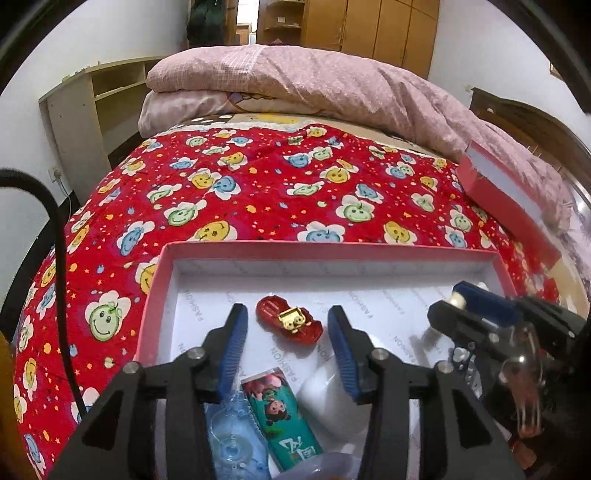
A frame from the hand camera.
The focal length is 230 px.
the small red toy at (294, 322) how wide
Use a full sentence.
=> A grasp on the small red toy at (294, 322) requires a jaw opening of about 1.6 cm.
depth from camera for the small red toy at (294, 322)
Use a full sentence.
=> The z-distance from the camera to the small red toy at (294, 322) is 11.3 cm.
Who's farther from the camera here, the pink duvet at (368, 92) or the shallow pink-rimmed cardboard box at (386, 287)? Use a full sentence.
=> Comparing the shallow pink-rimmed cardboard box at (386, 287) and the pink duvet at (368, 92), the more distant object is the pink duvet.
